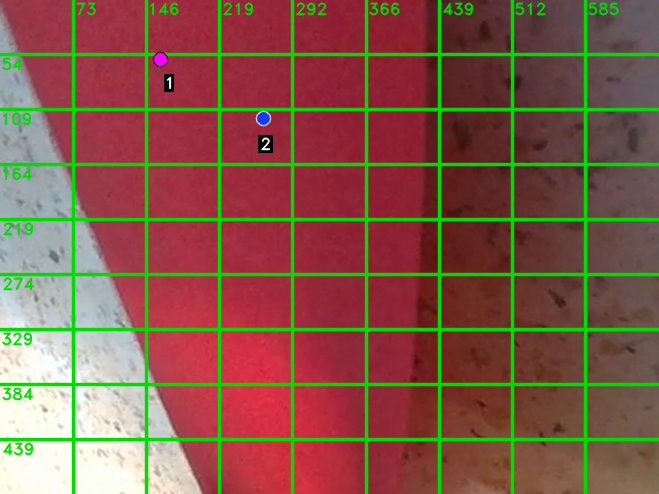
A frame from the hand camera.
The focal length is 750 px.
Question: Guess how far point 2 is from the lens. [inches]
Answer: 4.0in

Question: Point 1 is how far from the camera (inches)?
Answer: 4.4in

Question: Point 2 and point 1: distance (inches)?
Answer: 0.8in

